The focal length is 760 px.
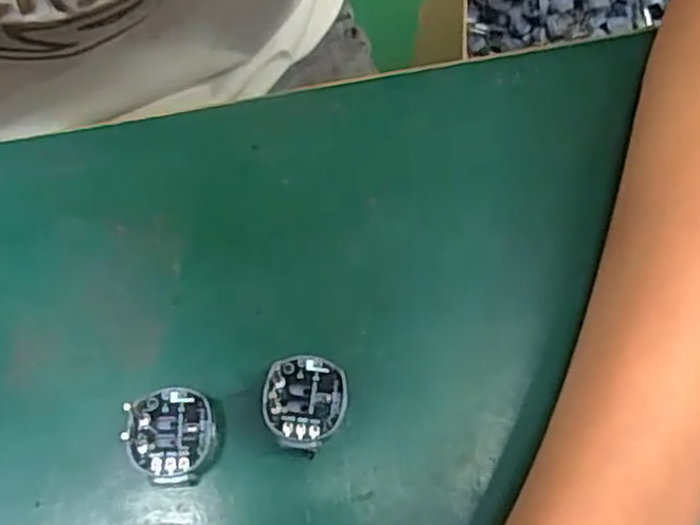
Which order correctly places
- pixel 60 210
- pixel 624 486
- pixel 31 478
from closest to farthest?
pixel 624 486
pixel 31 478
pixel 60 210

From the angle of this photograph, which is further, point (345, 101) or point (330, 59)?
point (330, 59)

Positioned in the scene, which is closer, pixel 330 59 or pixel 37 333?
pixel 37 333

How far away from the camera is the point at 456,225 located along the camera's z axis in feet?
0.86

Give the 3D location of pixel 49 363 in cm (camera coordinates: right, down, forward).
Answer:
(-9.6, 3.2, 24.2)

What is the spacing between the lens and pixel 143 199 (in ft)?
0.87

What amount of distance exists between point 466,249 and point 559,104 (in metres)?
0.07

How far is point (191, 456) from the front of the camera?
22.7 cm

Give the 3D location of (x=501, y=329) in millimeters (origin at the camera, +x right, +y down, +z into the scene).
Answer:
(50, 22, 249)

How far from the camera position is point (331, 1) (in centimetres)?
51.2

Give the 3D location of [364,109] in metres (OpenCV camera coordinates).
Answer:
(0.005, -0.056, 0.280)

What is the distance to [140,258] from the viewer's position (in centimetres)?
25.8

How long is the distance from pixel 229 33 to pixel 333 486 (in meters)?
0.28

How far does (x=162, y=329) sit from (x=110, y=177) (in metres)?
0.06

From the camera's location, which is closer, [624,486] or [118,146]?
[624,486]

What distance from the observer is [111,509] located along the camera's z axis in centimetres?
22.9

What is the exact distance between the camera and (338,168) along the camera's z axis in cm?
27.0

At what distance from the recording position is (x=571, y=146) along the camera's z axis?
0.909 feet

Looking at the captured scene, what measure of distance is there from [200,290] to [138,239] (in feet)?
0.10

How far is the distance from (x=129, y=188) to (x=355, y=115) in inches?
3.33

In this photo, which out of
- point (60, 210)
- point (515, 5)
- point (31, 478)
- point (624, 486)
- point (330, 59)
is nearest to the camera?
point (624, 486)

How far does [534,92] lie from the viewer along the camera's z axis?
285 millimetres

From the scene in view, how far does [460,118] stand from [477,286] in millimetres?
67
